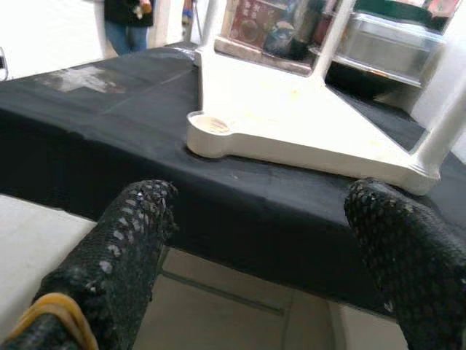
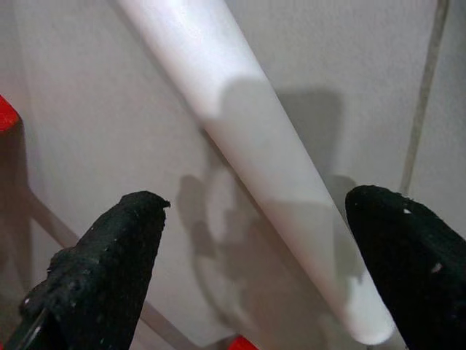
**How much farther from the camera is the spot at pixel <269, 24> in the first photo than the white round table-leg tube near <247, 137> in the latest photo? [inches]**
45.6 inches

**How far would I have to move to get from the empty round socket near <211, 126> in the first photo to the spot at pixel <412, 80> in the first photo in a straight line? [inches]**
approximately 32.7 inches

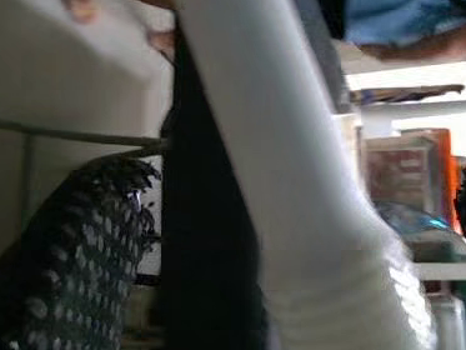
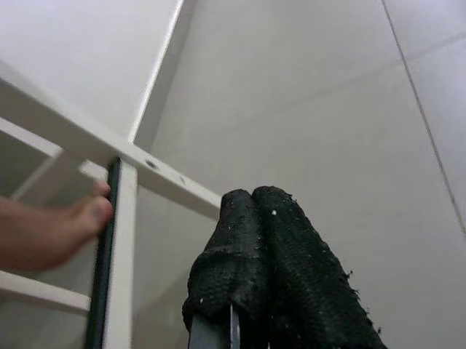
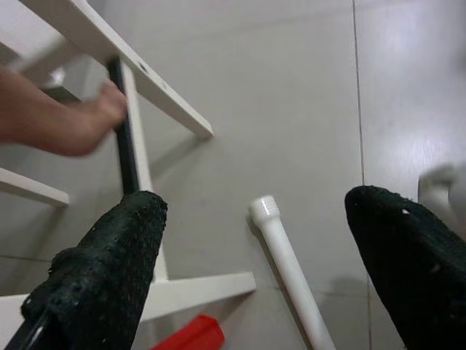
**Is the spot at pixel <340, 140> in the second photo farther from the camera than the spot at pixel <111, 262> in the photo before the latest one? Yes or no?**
no

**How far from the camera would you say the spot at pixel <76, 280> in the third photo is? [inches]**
approximately 2.8 inches

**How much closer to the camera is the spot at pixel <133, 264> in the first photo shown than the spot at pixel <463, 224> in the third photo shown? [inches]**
1.3 inches

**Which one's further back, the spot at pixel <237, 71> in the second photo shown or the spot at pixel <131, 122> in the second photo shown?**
the spot at pixel <131, 122> in the second photo shown

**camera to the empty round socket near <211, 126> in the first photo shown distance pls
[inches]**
approximately 14.5 inches

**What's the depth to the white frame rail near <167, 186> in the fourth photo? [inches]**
approximately 16.2 inches

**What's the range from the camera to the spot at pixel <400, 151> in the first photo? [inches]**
approximately 19.1 inches

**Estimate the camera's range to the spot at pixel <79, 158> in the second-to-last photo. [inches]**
approximately 14.4 inches

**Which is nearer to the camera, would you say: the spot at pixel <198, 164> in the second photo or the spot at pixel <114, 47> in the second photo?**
the spot at pixel <114, 47> in the second photo

